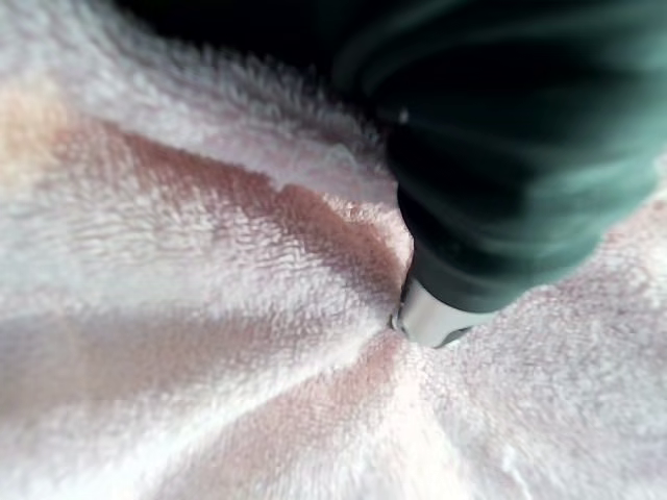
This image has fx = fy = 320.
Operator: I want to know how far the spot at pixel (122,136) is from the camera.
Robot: 89 mm
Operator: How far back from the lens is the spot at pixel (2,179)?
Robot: 82 mm
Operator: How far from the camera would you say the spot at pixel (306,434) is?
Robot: 95 mm
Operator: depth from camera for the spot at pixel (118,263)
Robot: 95 mm
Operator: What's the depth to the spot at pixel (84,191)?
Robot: 89 mm
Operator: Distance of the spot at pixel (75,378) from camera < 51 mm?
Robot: no
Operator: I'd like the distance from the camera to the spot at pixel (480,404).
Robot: 108 mm
